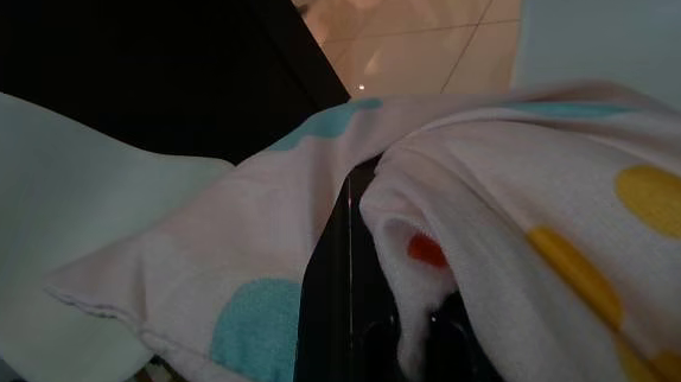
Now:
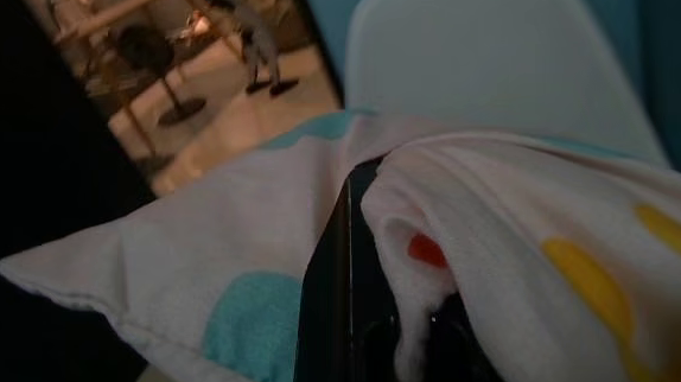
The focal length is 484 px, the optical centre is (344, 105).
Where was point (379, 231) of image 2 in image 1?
on the gripper
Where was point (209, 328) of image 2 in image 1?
on the gripper
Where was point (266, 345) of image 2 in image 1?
on the gripper
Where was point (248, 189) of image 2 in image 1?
moved
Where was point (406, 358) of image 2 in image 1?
on the gripper
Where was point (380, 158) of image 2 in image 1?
on the gripper
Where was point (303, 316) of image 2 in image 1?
on the gripper
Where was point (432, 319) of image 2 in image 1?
on the gripper
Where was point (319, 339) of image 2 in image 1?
on the gripper
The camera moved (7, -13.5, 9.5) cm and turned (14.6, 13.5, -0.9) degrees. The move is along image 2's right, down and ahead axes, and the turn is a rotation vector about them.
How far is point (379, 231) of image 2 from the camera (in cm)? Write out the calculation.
Same point in image 1: it moves with the camera, so can't triangulate
Depth by eye ≈ 7.0 cm
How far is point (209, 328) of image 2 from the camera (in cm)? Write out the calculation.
Same point in image 1: it moves with the camera, so can't triangulate
Depth by eye ≈ 8.9 cm
